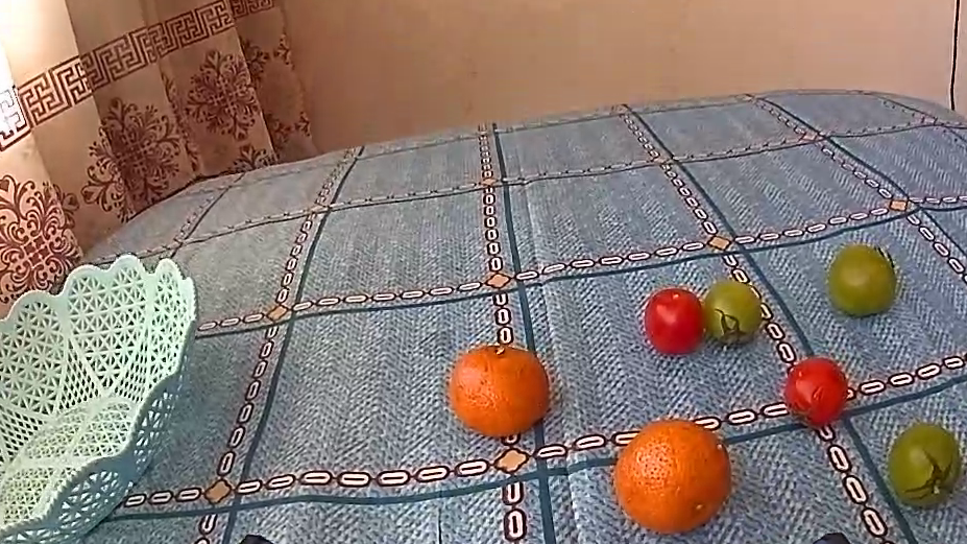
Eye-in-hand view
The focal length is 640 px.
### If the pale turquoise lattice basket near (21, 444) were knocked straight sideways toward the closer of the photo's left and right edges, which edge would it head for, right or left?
Left

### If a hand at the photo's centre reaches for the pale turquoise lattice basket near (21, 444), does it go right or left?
Left

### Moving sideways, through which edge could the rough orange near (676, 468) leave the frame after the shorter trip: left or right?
Right

